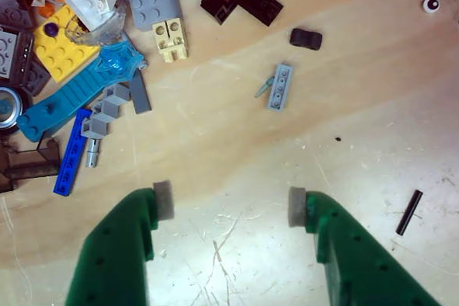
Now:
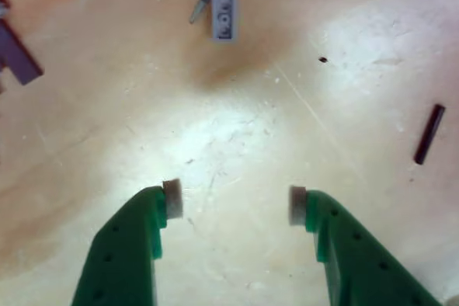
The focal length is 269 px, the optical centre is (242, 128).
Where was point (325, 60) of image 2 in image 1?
[340, 139]
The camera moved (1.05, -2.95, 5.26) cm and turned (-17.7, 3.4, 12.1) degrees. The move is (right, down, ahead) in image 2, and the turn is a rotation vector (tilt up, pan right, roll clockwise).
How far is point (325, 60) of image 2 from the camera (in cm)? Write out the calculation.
In image 1: (340, 139)
Lens distortion: small
Corrected for the turn = (340, 139) rotated by (17.7, -3.4, -12.1) degrees = (318, 35)
Parallax in y = 35 - 60 = -25 px
Pixels from centre = 35 - 128 = -93 px
Depth = (focal length * move down - pixels from centre * move ahead) / parallax = (269 * (-2.95) - (-93) * 5.26) / (-25) = (-793.55 - (-489.18)) / (-25) = -304.37 / (-25) = 12.2 cm
